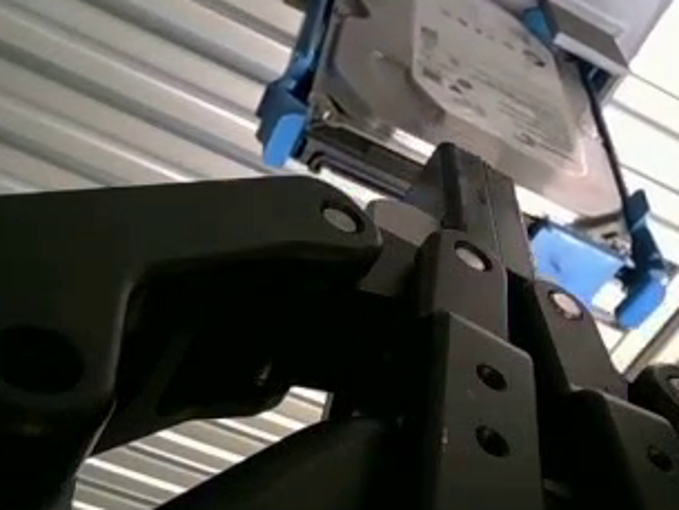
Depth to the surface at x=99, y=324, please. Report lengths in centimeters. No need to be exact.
8 cm.

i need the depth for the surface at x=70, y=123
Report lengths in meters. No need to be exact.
0.40 m.

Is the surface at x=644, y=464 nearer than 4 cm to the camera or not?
No.

